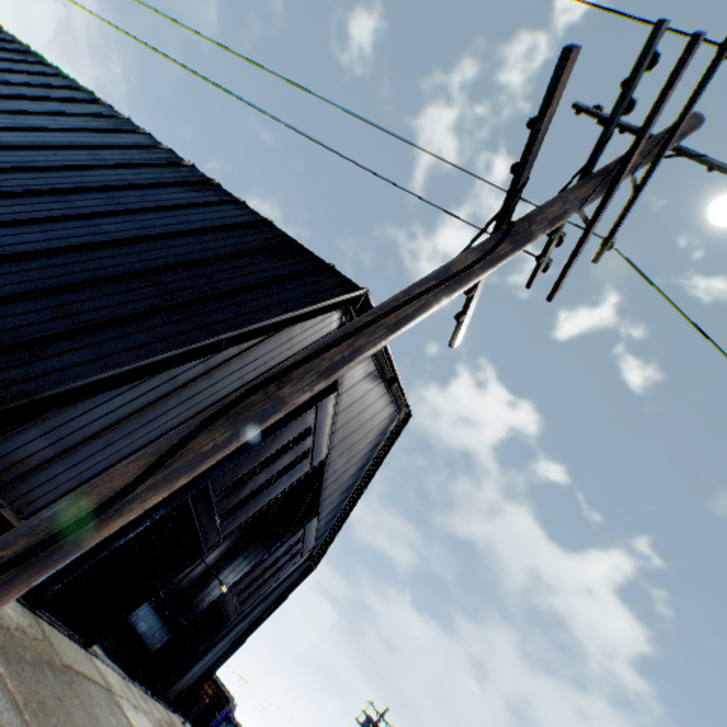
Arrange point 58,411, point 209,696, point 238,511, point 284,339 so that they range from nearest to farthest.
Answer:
point 58,411, point 284,339, point 238,511, point 209,696

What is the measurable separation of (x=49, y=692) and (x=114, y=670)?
10.5 metres

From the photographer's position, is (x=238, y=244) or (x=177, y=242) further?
(x=238, y=244)

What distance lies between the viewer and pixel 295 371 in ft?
7.56

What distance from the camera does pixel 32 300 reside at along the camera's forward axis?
32.1ft

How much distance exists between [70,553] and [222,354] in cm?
1011

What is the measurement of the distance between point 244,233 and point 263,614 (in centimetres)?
2465

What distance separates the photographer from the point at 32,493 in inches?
376

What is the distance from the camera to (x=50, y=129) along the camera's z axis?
16.2 metres

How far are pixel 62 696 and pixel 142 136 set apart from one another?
1764 centimetres

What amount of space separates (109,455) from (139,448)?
2.41ft

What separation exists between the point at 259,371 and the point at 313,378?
1105cm

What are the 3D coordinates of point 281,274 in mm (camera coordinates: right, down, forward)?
(-2287, -2446, 13470)

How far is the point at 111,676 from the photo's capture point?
15.3 metres

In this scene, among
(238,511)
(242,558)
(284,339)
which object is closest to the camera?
(284,339)

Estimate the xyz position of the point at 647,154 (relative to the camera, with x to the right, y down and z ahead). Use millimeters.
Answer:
(2606, -1911, 4598)

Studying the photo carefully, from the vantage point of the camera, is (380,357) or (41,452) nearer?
(41,452)

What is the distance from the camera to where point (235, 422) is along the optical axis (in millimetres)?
2085

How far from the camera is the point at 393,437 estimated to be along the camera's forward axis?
26669mm

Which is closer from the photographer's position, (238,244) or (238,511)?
(238,244)

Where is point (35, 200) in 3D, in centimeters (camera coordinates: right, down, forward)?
(-860, -425, 1270)

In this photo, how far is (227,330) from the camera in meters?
10.9

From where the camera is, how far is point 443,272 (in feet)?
9.82
